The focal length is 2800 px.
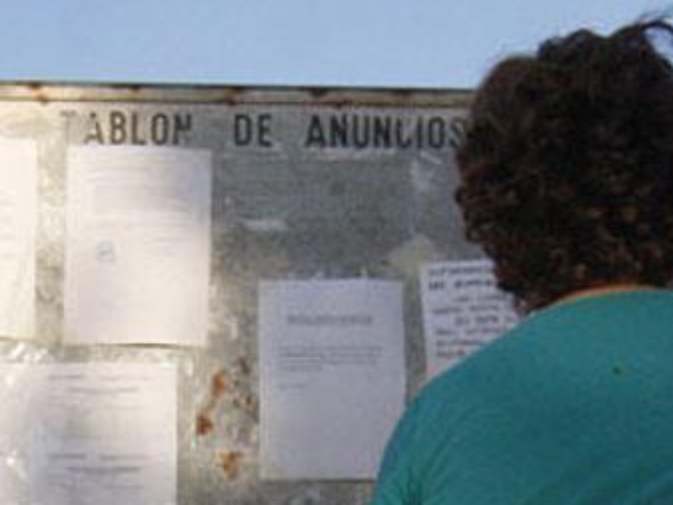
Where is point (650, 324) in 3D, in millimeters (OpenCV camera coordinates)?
(294, 67, 2624)

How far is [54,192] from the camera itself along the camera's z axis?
512cm

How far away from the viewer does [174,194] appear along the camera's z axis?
16.9 ft

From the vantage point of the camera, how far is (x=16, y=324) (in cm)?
507

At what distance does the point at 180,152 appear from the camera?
5149mm

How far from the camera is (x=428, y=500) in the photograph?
2.63 metres

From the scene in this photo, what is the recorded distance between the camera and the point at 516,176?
278 centimetres

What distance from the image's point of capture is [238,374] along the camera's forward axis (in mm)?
5074

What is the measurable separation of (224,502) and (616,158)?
7.77 feet

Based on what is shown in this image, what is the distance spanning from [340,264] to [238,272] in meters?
0.19

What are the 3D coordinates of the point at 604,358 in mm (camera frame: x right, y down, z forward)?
(248, 98, 2596)

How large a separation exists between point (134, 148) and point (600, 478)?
106 inches

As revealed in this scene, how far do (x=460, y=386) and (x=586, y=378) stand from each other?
13 cm

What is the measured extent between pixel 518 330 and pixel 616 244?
14 cm

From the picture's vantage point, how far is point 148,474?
502cm

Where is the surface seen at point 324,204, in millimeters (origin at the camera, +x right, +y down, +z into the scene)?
(-22, -88, 5146)

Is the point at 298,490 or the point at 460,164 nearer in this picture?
the point at 460,164

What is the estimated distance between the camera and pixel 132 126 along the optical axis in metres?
5.15

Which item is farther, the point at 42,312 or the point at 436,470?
the point at 42,312

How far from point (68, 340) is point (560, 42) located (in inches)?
92.8
